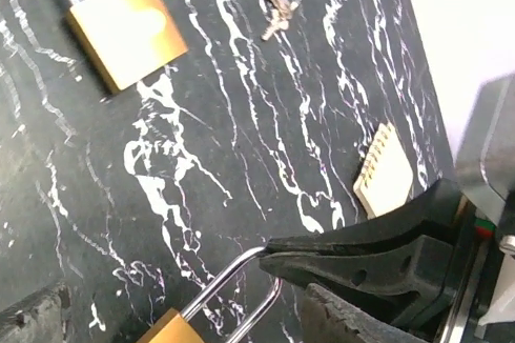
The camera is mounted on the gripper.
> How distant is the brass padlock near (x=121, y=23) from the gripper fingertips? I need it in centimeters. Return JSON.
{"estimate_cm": 18.3}
